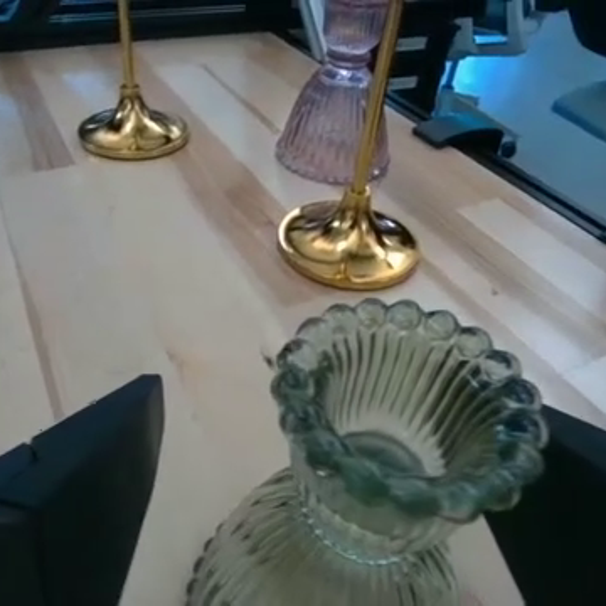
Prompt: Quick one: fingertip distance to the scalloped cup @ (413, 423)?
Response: Around 2.1 centimetres, I'd say.

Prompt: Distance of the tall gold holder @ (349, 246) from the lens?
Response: I'd say 24.8 centimetres.

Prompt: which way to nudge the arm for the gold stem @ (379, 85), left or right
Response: Right, that's it.

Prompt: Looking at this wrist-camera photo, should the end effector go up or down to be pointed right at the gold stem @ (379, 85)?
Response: Camera frame says up.

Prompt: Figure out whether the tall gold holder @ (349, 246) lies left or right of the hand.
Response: Right, as far as I can tell.

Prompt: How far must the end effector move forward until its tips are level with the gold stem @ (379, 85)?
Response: Roughly 13.5 centimetres.

